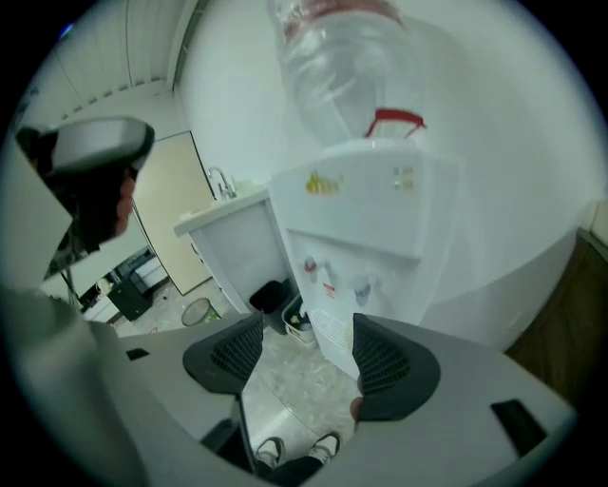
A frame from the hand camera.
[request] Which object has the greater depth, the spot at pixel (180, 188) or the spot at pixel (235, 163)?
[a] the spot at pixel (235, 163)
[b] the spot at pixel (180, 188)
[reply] b
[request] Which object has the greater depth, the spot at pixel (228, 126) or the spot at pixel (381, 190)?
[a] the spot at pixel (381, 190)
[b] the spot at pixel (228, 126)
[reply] b
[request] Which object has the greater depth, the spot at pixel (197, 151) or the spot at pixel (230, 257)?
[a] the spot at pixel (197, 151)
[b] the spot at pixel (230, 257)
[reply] a
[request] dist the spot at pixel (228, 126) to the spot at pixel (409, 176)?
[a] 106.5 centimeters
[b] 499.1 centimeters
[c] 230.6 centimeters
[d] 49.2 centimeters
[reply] a
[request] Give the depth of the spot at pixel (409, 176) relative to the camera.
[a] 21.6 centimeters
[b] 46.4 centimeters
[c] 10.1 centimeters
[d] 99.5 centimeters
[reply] c
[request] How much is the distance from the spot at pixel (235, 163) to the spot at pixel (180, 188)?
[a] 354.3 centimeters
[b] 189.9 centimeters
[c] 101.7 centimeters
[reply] c
